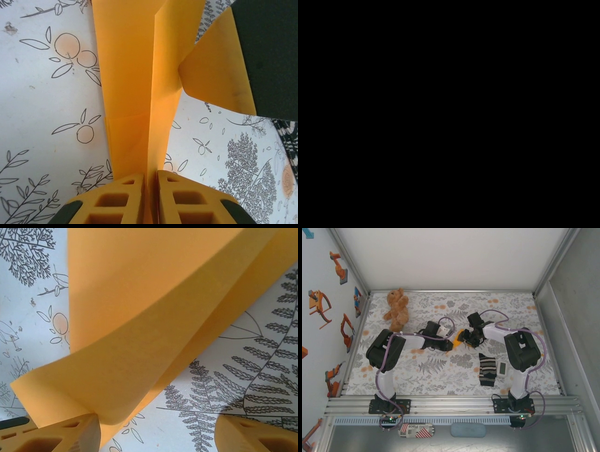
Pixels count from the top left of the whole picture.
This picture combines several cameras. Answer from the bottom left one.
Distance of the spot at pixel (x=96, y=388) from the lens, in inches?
around 3.4 inches
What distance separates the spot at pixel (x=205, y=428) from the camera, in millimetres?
around 94 millimetres
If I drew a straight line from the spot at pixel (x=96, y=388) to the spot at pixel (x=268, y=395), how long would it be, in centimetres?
around 6.5 centimetres
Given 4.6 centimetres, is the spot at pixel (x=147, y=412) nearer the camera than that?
no
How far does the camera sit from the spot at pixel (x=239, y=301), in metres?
around 0.067 metres
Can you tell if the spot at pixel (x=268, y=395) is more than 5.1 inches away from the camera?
no
